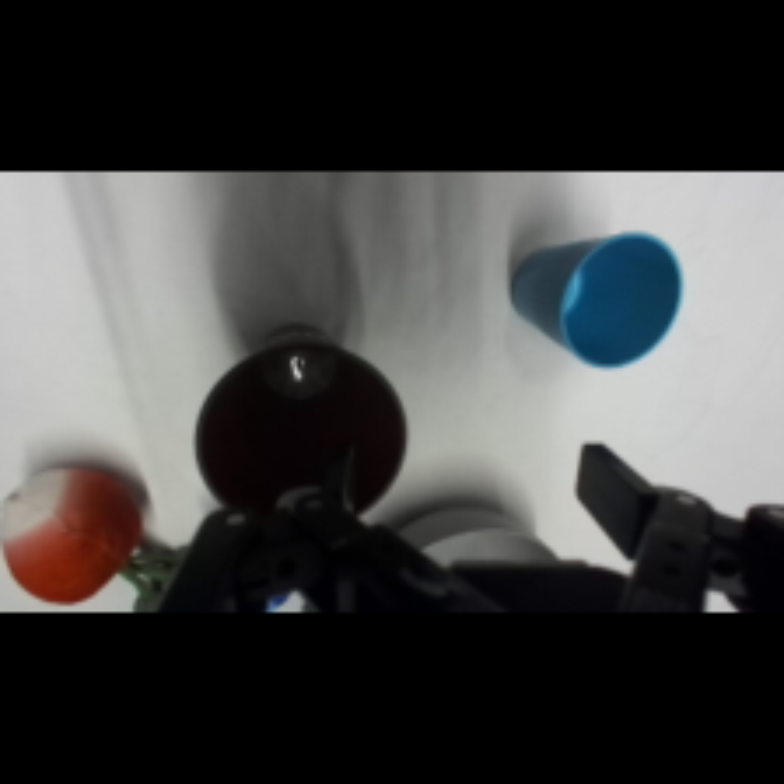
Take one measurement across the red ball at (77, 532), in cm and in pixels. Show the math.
True span ≈ 8.0 cm
Endpoints: (26, 481), (117, 572)
Apparent span = sqrt((117 - 26)^2 + (572 - 481)^2) = 129 px
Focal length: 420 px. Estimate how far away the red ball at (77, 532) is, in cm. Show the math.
Depth = focal length * true span / apparent span = 420 * 8.0 / 129 = 26.0 cm
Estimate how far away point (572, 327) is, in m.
0.318
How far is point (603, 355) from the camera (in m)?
0.275
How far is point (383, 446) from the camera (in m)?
0.218
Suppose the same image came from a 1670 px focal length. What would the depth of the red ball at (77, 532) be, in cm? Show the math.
Depth = focal length * true span / apparent span = 1670 * 8.0 / 129 = 103.6 cm
